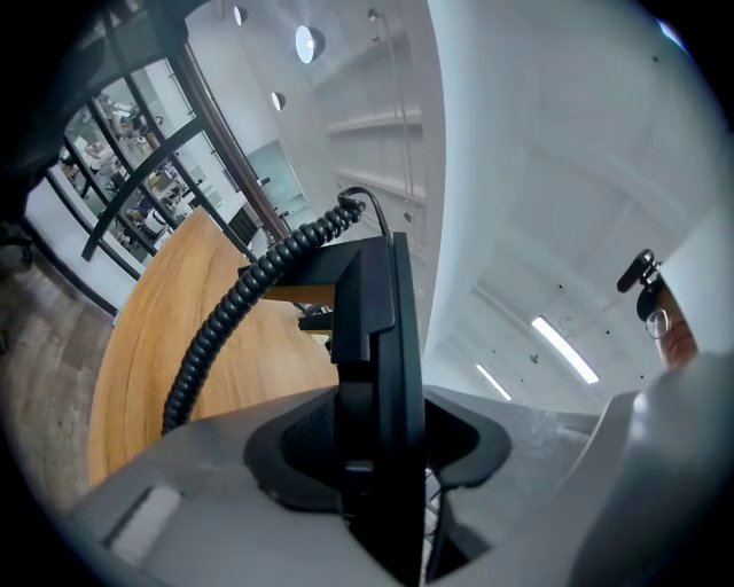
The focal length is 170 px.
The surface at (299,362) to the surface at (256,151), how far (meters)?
7.757 meters
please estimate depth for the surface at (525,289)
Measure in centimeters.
265.6 centimeters
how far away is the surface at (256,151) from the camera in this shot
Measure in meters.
4.435 meters
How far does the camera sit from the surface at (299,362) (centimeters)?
60.8 centimeters
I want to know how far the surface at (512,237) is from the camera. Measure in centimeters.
237.8 centimeters
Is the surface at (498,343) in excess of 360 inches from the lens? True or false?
False
